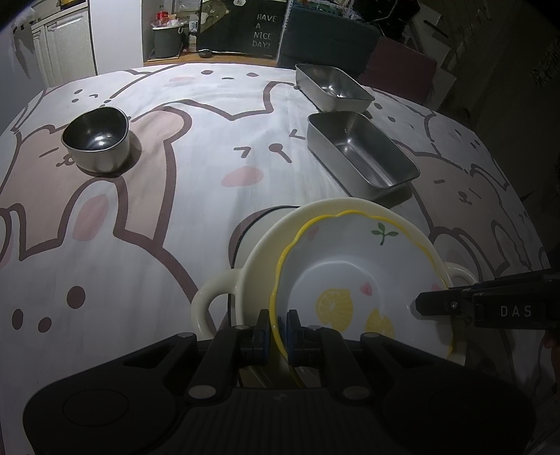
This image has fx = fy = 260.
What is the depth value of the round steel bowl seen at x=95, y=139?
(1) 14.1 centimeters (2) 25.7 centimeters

2

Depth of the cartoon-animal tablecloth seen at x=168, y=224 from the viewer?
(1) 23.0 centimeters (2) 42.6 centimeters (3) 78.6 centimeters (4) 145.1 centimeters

1

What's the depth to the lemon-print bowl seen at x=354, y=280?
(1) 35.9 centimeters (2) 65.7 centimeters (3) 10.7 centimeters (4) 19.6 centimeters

4

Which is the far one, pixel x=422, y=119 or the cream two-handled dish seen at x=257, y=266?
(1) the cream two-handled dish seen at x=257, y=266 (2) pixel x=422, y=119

2

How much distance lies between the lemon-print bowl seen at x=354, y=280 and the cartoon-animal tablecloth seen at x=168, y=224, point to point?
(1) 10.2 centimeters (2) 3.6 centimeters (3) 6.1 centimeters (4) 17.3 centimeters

4

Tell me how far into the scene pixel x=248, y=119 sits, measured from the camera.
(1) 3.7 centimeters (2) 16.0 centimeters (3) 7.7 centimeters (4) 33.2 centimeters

4

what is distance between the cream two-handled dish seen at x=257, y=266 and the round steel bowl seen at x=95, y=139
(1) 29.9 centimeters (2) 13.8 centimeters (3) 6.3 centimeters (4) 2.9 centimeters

1

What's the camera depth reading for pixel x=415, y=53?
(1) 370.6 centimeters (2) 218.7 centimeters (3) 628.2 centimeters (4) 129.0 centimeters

4

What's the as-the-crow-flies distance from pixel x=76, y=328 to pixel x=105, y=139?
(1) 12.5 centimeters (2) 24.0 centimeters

2

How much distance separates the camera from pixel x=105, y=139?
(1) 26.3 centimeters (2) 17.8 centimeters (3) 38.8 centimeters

1

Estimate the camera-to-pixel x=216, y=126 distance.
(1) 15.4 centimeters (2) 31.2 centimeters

2

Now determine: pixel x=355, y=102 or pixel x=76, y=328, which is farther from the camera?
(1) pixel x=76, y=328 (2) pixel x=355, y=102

2

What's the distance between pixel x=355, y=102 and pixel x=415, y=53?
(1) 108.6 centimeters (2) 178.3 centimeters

2

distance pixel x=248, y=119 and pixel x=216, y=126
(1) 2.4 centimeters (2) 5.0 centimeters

2

